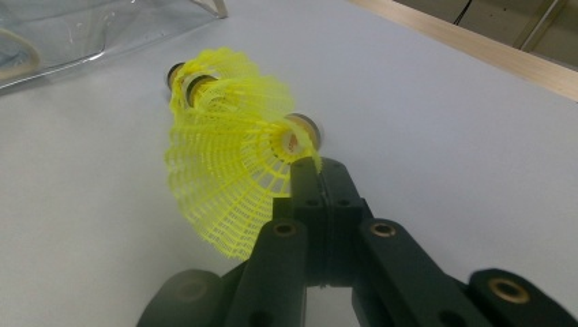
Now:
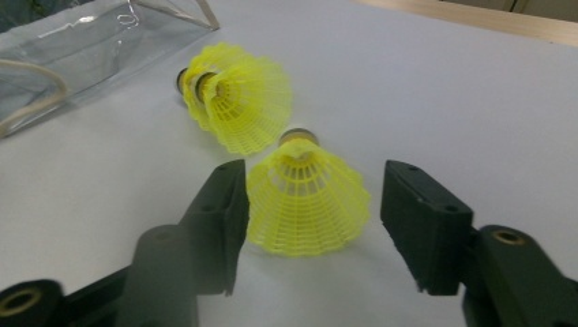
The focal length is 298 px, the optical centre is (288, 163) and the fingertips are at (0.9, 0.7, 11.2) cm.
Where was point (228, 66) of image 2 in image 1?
[228, 70]
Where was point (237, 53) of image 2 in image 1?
[240, 61]
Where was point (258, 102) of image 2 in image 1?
[253, 116]
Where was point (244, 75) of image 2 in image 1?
[244, 87]
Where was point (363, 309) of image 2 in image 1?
out of view
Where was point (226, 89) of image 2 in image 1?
[222, 98]
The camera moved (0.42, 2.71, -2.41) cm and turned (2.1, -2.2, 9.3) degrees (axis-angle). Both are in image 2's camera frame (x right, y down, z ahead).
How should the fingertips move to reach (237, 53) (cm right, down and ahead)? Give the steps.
Same point in image 1: (240, 61)
Lens distortion: small
With the camera's turn undone = (240, 61) rotated by (-2.1, 2.2, -9.3) degrees = (237, 82)
Shift in y = 82 - 53 = 29 px
Pixels from centre = 82 - 163 = -81 px
Depth = (focal length × move down - pixels from centre × move ahead) / shift = (298 × 2.71 - (-81) × (-2.41)) / 29 = (807.58 - 195.21) / 29 = 612.37 / 29 = 21.1 cm
Right of the camera = (x - centre x) × depth / focal length = (237 - 288) × 21.1 / 298 = -3.6 cm
Down from the camera = (y - centre y) × depth / focal length = (53 - 163) × 21.1 / 298 = -7.8 cm
From the fingertips = (right, down, depth) - fingertips = (-3.6, -7.8, 21.1) - (0.9, 0.7, 11.2) = (-4.5, -8.5, 9.9) cm
Would closing now pinch that exact spot? no
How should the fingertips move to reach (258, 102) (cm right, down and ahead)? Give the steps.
Same point in image 1: (253, 116)
Lens distortion: small
With the camera's turn undone = (253, 116) rotated by (-2.1, 2.2, -9.3) degrees = (258, 133)
Shift in y = 133 - 102 = 31 px
Pixels from centre = 133 - 163 = -30 px
Depth = (focal length × move down - pixels from centre × move ahead) / shift = (298 × 2.71 - (-30) × (-2.41)) / 31 = (807.58 - 72.3) / 31 = 735.28 / 31 = 23.7 cm
Right of the camera = (x - centre x) × depth / focal length = (258 - 288) × 23.7 / 298 = -2.4 cm
Down from the camera = (y - centre y) × depth / focal length = (102 - 163) × 23.7 / 298 = -4.9 cm
From the fingertips = (right, down, depth) - fingertips = (-2.4, -4.9, 23.7) - (0.9, 0.7, 11.2) = (-3.3, -5.6, 12.5) cm
Would closing now pinch that exact spot? no
